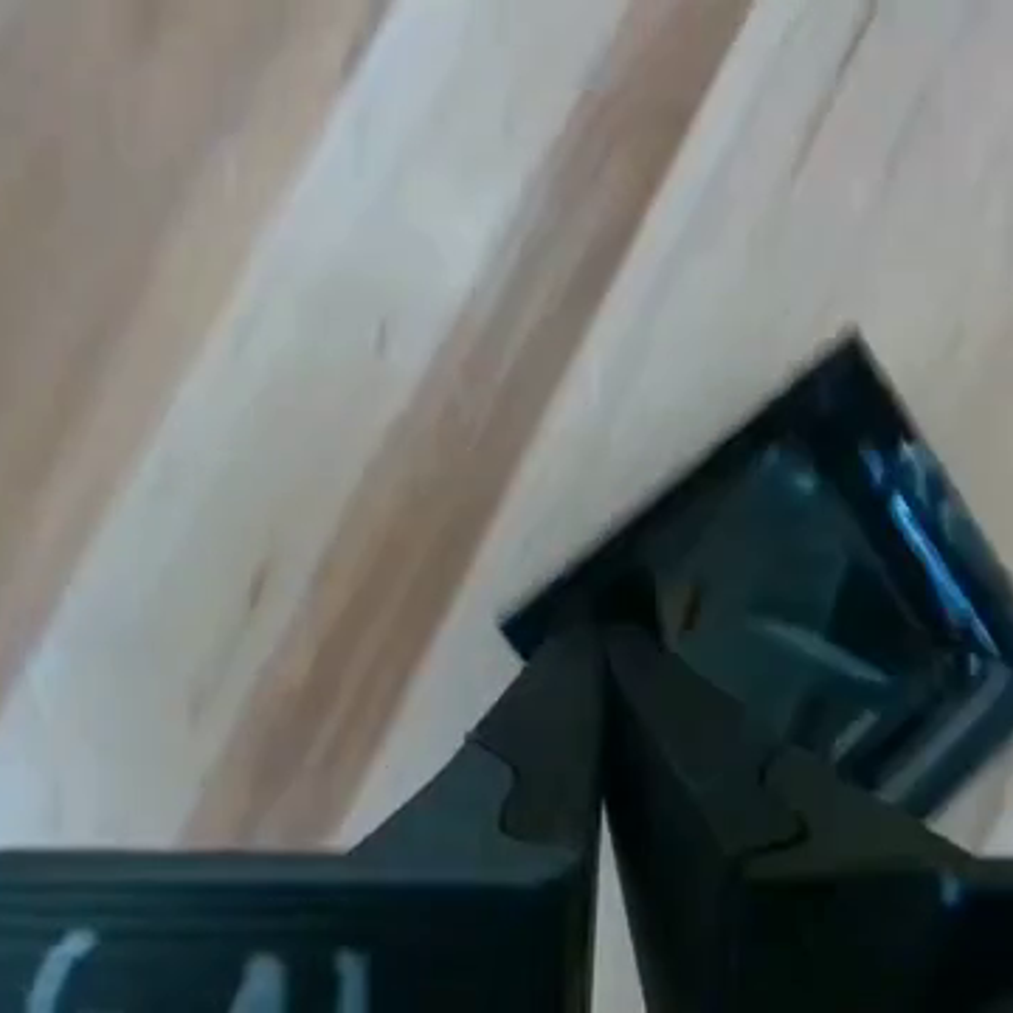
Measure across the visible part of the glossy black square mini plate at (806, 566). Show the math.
True size ≈ 5.8 cm
Opposite edges: (678, 482), (943, 800)
Apparent size = √((943 − 678)² + (800 − 482)²) = 414 px
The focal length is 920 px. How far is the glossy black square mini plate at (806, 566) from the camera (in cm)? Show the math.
Distance = focal length × true size ÷ apparent size = 920 × 5.8 ÷ 414 = 12.9 cm
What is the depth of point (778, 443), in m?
0.121
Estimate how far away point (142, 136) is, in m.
0.104
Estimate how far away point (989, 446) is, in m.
0.138
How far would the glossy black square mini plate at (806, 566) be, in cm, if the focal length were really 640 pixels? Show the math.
Distance = focal length × true size ÷ apparent size = 640 × 5.8 ÷ 414 = 9.0 cm
